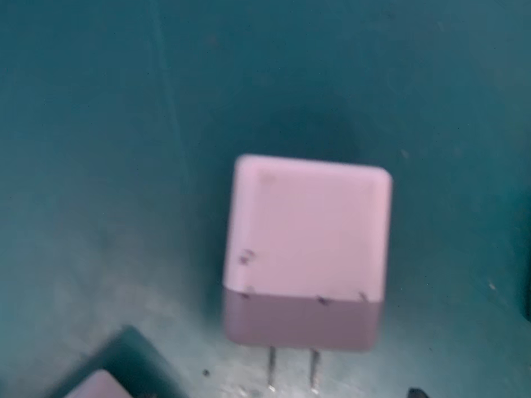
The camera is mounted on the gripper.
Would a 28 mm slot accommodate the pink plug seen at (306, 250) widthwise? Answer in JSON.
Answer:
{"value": false}
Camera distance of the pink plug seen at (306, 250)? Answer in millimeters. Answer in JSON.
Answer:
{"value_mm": 96}
